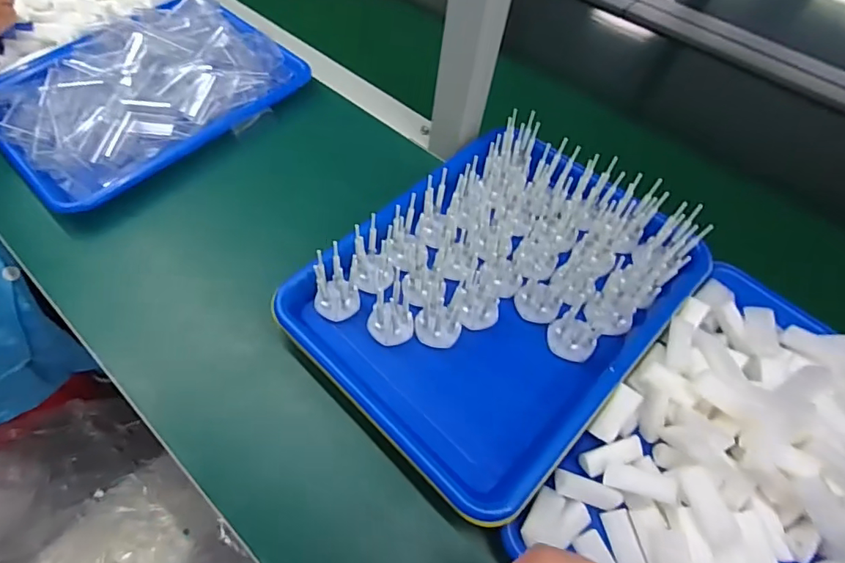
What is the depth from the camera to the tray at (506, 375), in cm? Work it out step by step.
Edge pixels: (707, 246), (483, 526)
Physical size across the line of sight ≈ 31.6 cm
Apparent size = √((707 - 483)² + (526 - 246)²) = 359 px
Focal length ≈ 490 px
Distance = focal length · physical size / apparent size = 490 · 31.6 / 359 = 43.1 cm
